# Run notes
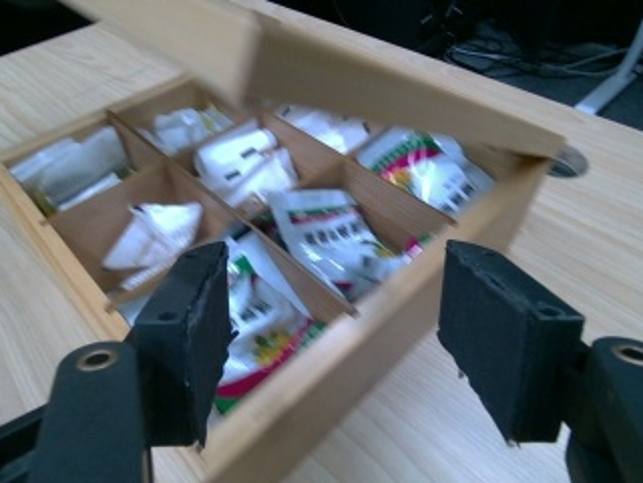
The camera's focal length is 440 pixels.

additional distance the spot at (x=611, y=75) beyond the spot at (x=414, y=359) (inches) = 59.2
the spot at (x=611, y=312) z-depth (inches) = 10.4
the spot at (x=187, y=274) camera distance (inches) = 3.2
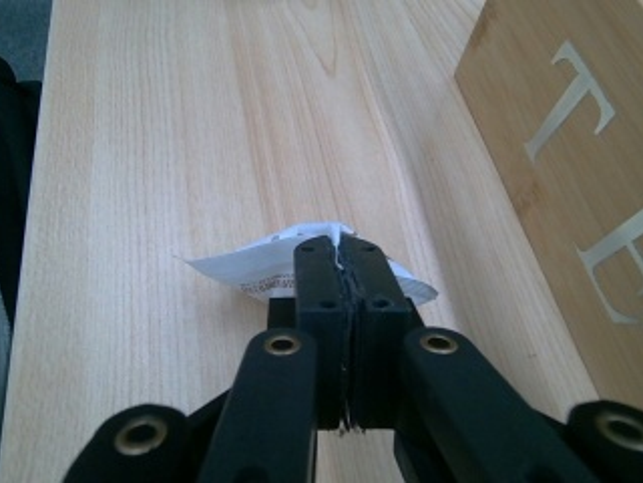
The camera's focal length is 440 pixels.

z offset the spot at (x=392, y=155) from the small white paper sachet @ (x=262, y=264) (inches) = 2.3
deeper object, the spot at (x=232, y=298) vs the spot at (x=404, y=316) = spot at (x=232, y=298)
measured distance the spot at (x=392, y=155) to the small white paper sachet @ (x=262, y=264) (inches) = 3.3
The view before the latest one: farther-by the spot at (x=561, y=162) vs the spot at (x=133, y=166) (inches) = 3.3
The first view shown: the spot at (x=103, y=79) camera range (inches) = 17.7
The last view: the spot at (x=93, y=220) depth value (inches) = 5.9
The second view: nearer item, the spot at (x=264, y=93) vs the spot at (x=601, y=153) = spot at (x=601, y=153)
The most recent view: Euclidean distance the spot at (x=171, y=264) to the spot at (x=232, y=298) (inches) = 1.0
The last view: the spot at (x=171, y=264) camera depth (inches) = 5.7
